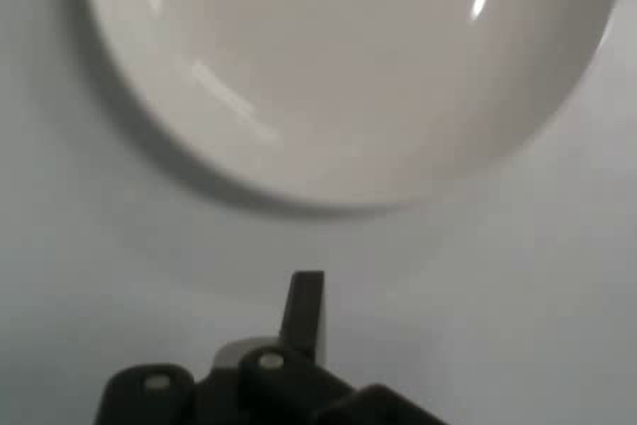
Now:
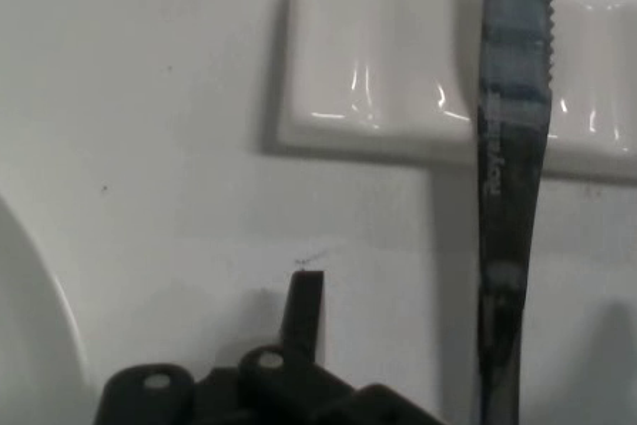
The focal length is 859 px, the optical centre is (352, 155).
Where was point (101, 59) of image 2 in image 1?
out of view
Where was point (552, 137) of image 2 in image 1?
out of view
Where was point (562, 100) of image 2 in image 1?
out of view
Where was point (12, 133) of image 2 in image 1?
out of view
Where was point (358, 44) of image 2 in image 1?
out of view
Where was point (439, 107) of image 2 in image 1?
out of view
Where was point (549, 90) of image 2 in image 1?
out of view
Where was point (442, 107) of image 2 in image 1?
out of view
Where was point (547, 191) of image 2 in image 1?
out of view
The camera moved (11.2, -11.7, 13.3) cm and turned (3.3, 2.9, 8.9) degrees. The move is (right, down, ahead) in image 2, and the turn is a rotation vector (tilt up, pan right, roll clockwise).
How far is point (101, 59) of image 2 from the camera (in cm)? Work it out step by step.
In image 1: out of view, so can't triangulate
Depth by eye: about 21.3 cm
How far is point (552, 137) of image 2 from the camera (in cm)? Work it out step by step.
In image 1: out of view, so can't triangulate
Depth by eye: about 20.6 cm
